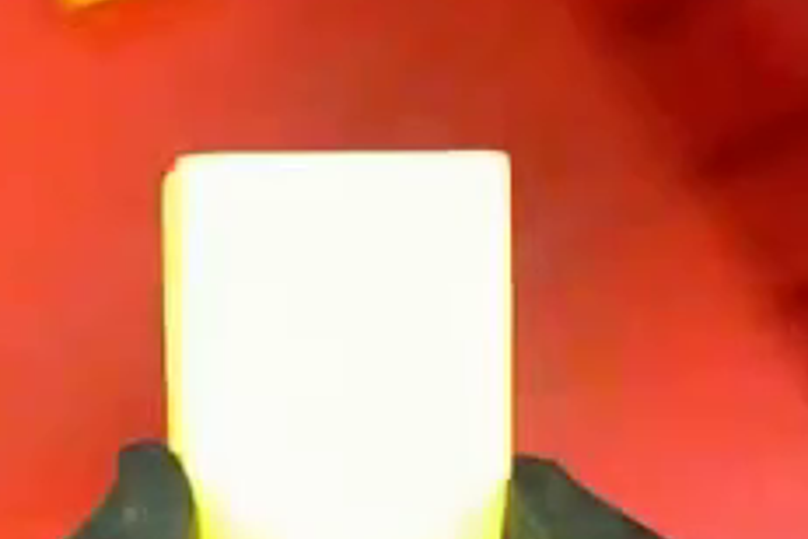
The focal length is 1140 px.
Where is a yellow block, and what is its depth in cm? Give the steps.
Location: (337, 246)
Edge pixels: (197, 493), (501, 493)
Span in the image = 501 - 197 = 304 px
Physical span ≈ 2.6 cm
Depth = focal length · physical span / span in the image = 1140 · 2.6 / 304 = 9.8 cm
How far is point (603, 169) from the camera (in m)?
0.225
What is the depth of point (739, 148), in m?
0.211
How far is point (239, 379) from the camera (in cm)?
9.7
